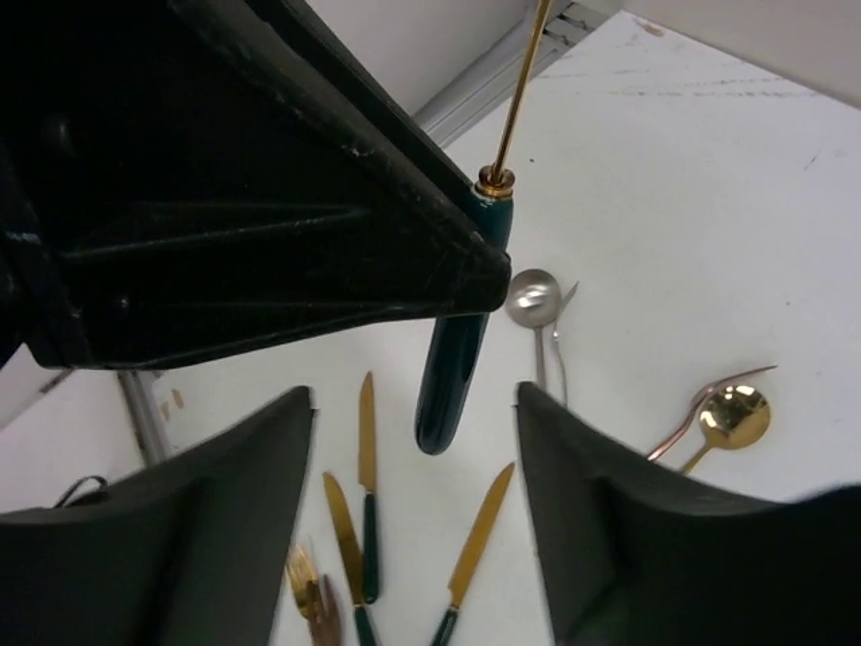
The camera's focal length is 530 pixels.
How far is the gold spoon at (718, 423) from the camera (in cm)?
35.3
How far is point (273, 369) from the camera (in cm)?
54.8
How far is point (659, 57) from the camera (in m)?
0.557
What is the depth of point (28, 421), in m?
0.642
